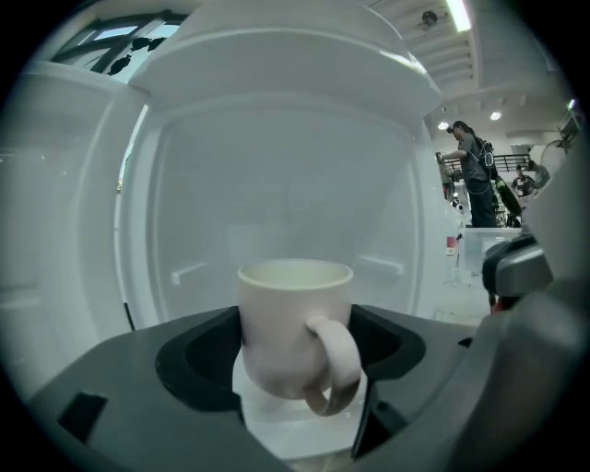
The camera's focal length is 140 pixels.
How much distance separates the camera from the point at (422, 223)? ~10 centimetres.
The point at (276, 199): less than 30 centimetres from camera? Yep.
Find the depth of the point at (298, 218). ~24 centimetres.
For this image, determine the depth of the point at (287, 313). ~6 centimetres.
